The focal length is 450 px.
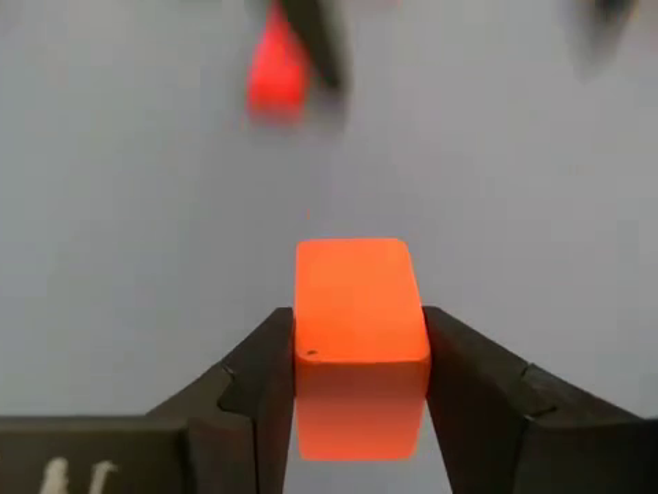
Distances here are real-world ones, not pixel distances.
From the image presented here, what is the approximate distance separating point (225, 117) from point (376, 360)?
20.0 centimetres

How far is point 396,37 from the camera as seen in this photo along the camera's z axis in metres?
0.289

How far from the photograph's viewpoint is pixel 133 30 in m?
0.280

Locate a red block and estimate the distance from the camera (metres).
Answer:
[359, 319], 0.098 metres

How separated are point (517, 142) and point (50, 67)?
0.281 m

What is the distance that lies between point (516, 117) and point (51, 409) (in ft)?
0.917

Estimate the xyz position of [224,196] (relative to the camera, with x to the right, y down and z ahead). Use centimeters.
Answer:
(-5.4, -2.6, 22.7)

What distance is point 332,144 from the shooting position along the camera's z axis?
0.247 metres

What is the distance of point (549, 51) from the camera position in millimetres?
291

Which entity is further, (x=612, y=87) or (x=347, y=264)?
(x=612, y=87)

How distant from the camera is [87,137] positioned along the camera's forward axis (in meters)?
0.239

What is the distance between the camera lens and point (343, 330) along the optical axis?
0.314ft

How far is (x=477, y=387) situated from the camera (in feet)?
0.239

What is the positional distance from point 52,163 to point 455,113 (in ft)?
0.745

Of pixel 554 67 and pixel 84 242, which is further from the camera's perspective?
pixel 554 67

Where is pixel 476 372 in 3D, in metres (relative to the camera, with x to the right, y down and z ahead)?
(0.024, 0.021, 0.073)

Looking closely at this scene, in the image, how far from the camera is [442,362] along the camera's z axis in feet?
0.284

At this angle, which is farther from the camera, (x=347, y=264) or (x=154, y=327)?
(x=154, y=327)
